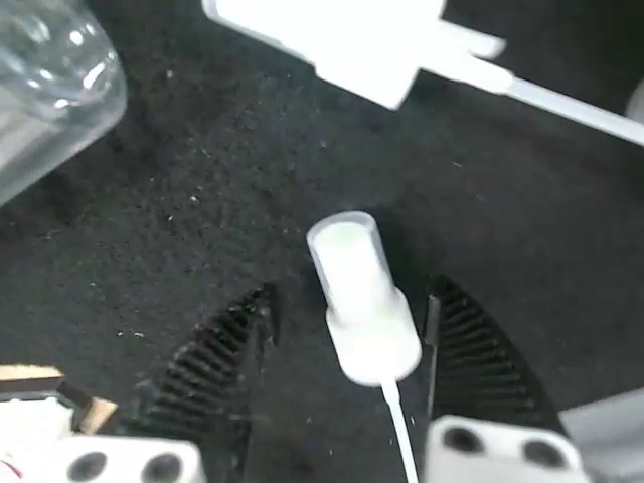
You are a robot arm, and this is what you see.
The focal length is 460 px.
(1) Tell me how much more distant the spot at (103,366) is than the spot at (269,192). [inches]
Solution: 1.5
